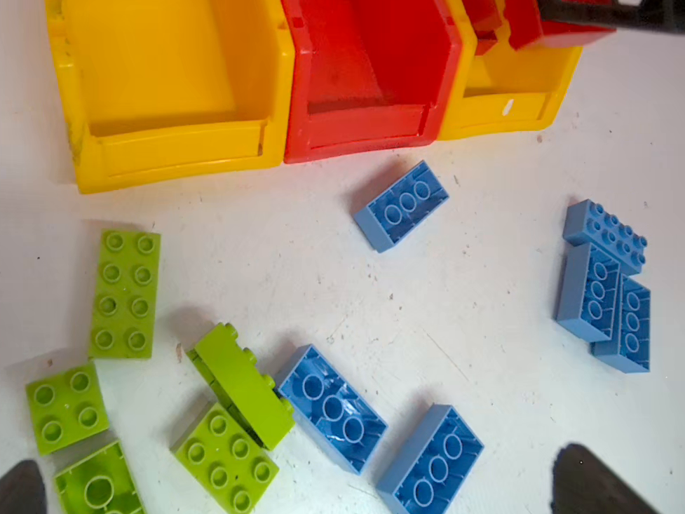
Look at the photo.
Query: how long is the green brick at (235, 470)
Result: 1.9 in.
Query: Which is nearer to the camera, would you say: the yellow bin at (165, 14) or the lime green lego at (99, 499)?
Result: The lime green lego.
